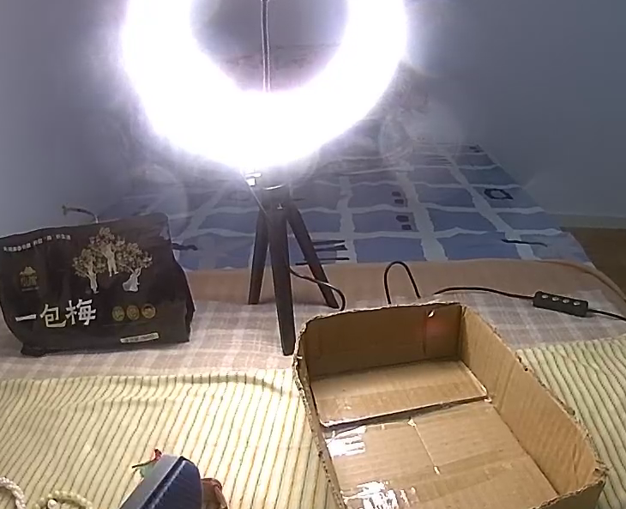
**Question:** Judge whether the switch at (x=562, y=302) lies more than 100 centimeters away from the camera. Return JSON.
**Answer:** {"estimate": false}

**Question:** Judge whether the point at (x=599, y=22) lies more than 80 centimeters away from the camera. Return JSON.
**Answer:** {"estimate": true}

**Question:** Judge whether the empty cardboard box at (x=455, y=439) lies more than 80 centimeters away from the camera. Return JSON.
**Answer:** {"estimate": false}

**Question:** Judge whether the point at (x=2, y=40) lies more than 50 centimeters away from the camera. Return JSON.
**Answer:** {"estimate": true}

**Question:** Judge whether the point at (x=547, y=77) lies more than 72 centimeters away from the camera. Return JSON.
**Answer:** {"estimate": true}

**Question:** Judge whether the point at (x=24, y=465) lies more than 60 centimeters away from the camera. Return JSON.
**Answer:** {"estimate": false}

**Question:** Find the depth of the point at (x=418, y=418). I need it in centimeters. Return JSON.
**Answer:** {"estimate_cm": 43.6}

